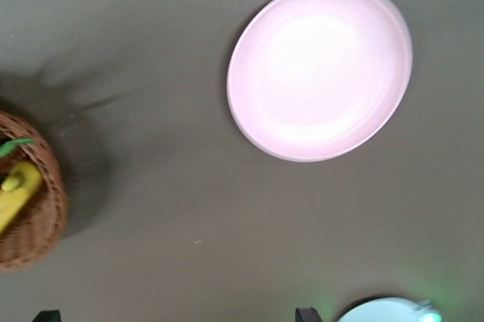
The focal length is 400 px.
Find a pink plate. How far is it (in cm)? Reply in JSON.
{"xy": [319, 72], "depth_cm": 44.1}
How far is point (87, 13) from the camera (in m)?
0.418
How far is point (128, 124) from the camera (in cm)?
48.0
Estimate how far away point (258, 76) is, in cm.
44.0
